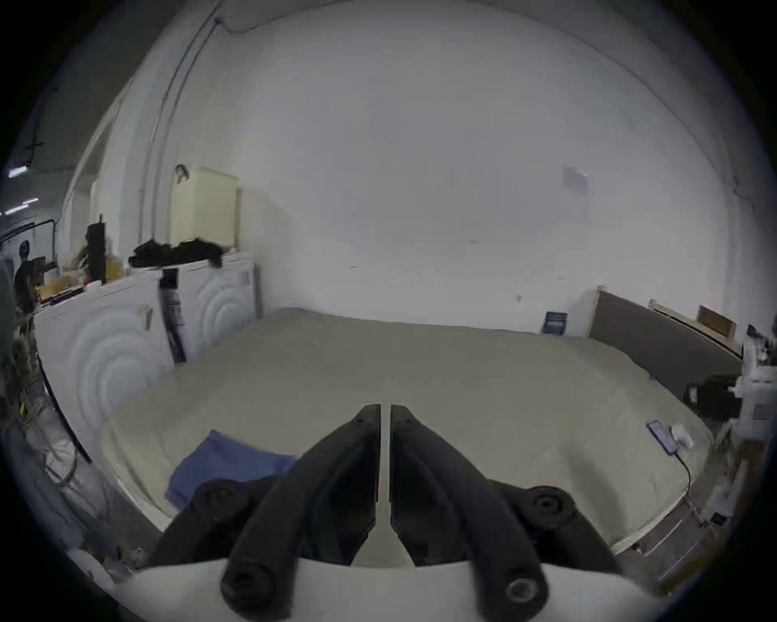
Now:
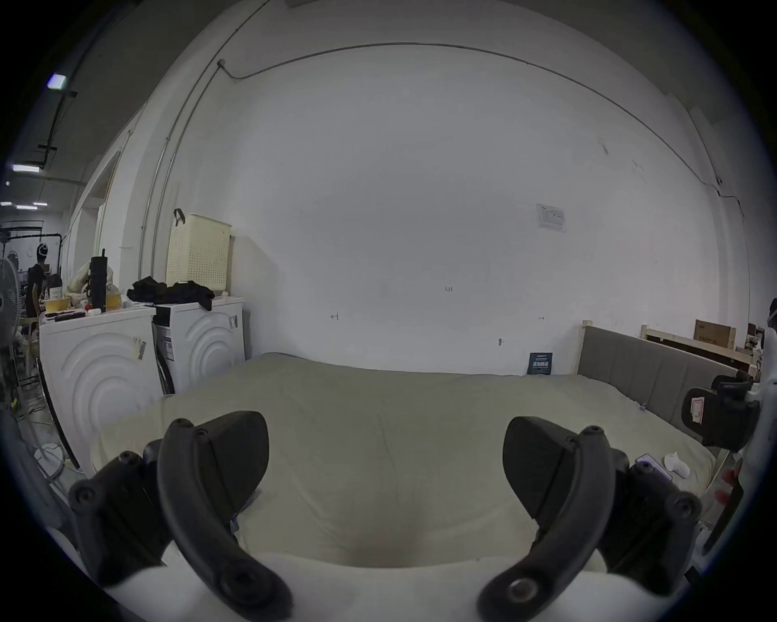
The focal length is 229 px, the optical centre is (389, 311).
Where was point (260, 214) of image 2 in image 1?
[269, 165]
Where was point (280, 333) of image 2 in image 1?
[293, 287]
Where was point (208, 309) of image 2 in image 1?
[217, 266]
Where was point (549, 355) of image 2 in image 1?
[564, 315]
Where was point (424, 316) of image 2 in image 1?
[445, 268]
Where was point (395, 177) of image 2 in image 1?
[417, 125]
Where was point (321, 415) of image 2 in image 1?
[350, 370]
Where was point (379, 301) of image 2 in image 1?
[400, 251]
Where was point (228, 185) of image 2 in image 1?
[231, 139]
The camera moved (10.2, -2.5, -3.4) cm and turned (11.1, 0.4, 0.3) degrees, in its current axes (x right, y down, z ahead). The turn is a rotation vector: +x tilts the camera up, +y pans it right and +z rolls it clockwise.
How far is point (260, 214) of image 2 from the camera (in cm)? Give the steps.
Match in image 1: (269, 165)
Lens distortion: too large to triangulate
Depth ≈ 131.1 cm
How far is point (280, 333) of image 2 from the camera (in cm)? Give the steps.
Match in image 1: (293, 287)
Lens distortion: too large to triangulate
Depth ≈ 136.1 cm
